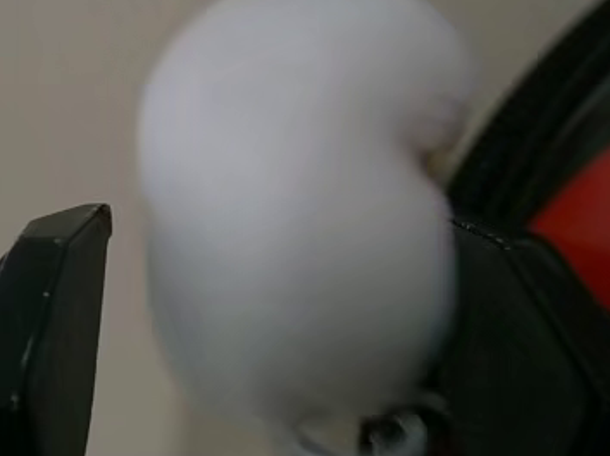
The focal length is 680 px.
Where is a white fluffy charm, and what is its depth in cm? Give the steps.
Position in the image: (297, 114)
Edges: (149, 211), (450, 237)
Size in the image = sqrt((450 - 149)**2 + (237 - 211)**2) = 302 px
Actual size ~ 3.7 cm
Depth = focal length * actual size / size in the image = 680 * 3.7 / 302 = 8.3 cm
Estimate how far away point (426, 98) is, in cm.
9.1
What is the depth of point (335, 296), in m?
0.078
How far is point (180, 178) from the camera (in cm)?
8.3
